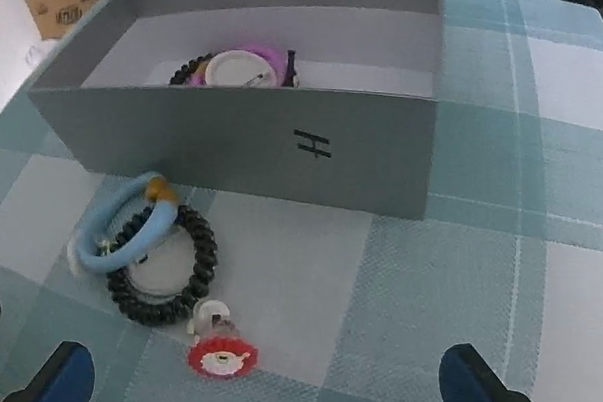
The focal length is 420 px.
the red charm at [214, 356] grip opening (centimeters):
2.3
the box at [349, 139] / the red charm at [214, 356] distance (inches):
3.3
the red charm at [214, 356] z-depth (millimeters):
132
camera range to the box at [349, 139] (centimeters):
13.2
